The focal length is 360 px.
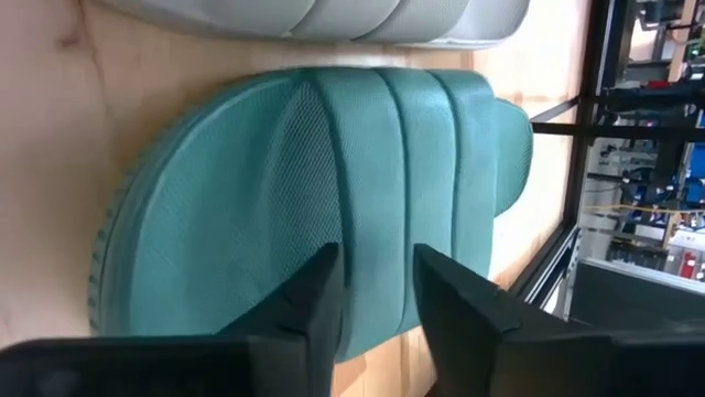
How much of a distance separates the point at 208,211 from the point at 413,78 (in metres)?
0.078

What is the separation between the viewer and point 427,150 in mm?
120

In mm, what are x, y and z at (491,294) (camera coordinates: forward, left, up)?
(72, -28, -20)

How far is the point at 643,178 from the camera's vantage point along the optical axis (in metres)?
2.792

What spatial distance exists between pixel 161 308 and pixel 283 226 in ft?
0.129

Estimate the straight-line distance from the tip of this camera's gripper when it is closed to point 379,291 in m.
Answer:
0.014

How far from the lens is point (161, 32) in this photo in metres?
0.104

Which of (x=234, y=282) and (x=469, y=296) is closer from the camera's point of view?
(x=469, y=296)

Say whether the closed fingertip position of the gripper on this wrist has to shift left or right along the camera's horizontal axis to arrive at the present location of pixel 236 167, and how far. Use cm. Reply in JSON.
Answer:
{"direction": "left", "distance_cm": 4.4}

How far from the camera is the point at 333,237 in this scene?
10.9 cm

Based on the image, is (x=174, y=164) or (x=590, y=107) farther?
(x=590, y=107)

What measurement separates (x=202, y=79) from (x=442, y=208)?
91mm

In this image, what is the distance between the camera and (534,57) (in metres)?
0.328

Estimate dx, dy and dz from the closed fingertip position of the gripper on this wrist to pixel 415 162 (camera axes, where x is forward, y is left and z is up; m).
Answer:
(0.008, -0.010, 0.029)

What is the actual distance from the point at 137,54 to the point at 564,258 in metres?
0.534

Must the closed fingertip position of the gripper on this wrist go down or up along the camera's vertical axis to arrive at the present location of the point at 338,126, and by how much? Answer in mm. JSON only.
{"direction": "up", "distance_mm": 38}

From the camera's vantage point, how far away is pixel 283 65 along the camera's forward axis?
5.34 inches

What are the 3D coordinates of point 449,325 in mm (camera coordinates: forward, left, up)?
(77, -21, -28)

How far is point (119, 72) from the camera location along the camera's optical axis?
0.098 meters

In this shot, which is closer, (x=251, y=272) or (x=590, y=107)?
(x=251, y=272)

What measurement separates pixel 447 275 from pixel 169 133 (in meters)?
0.081

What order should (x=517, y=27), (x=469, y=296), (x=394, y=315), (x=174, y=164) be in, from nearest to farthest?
(x=469, y=296) < (x=174, y=164) < (x=394, y=315) < (x=517, y=27)

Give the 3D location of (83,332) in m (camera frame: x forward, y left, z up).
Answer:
(0.100, 0.076, -0.039)

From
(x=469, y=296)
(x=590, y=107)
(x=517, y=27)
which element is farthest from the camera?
(x=590, y=107)

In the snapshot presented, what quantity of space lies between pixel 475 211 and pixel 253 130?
8.8 cm

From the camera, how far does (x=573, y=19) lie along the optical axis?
397 millimetres

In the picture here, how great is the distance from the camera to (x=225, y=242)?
0.106 metres
